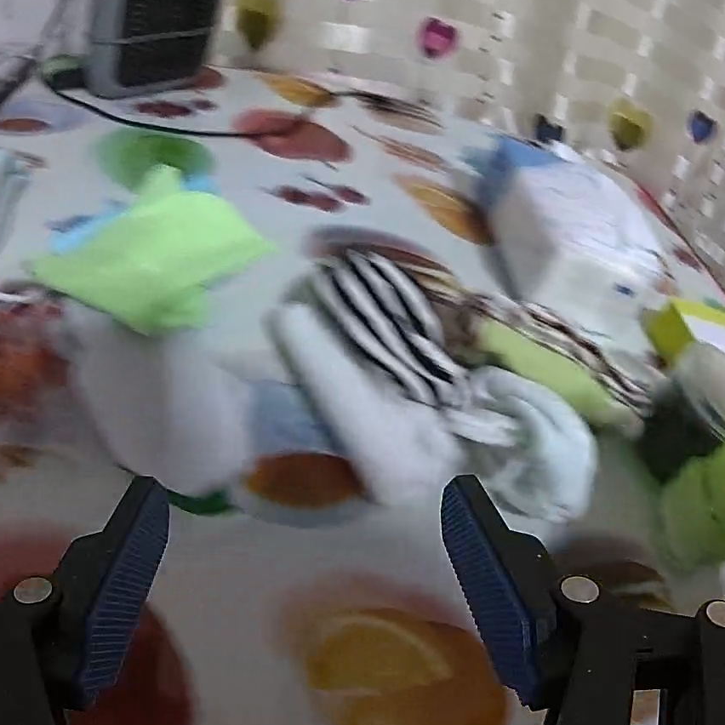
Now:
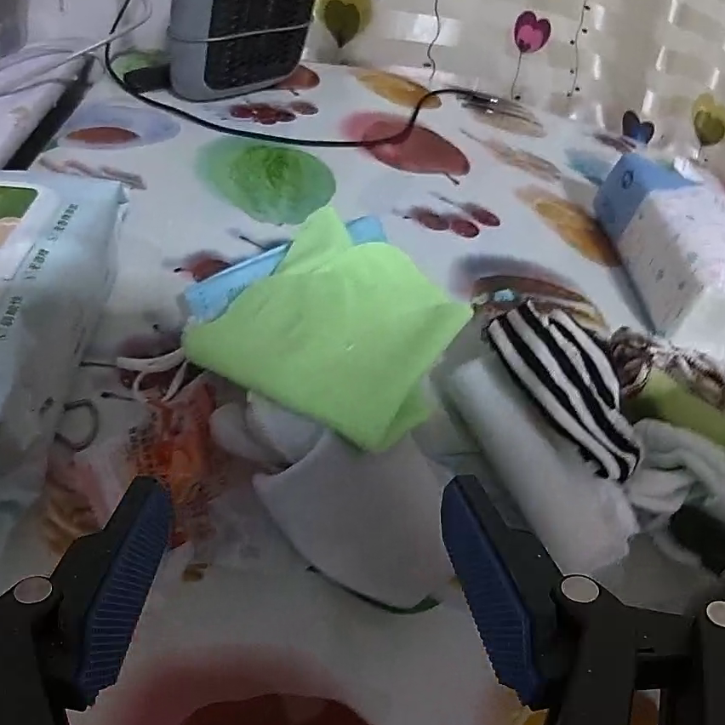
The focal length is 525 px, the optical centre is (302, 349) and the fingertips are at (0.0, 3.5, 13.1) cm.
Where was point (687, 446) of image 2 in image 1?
[527, 390]
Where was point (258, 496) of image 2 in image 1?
[79, 396]
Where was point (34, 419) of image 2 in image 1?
out of view
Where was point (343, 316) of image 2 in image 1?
[153, 243]
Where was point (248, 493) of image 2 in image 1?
[71, 394]
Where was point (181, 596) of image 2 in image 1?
[7, 477]
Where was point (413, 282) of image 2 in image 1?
[226, 222]
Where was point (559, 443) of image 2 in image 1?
[369, 368]
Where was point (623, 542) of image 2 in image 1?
[439, 464]
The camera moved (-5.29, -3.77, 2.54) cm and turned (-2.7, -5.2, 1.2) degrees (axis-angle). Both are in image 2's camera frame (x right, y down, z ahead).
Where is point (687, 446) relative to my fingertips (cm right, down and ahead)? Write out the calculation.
Same point in image 1: (527, 390)
Lens distortion: too large to triangulate
Depth ~ 17.8 cm
Right of the camera ~ 16.5 cm
Down from the camera ~ 4.2 cm
From the fingertips = (right, down, depth) - fingertips = (16.5, 4.2, 17.8) - (0.0, 3.5, 13.1) = (16.5, 0.7, 4.7) cm
Would the fingertips close on that exact spot? no
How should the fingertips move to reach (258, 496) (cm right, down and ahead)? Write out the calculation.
Same point in image 1: (79, 396)
Lens distortion: too large to triangulate
Depth ~ 16.6 cm
Right of the camera ~ -1.4 cm
Down from the camera ~ 4.8 cm
From the fingertips = (right, down, depth) - fingertips = (-1.4, 4.8, 16.6) - (0.0, 3.5, 13.1) = (-1.4, 1.3, 3.5) cm
Would the fingertips close on that exact spot? no
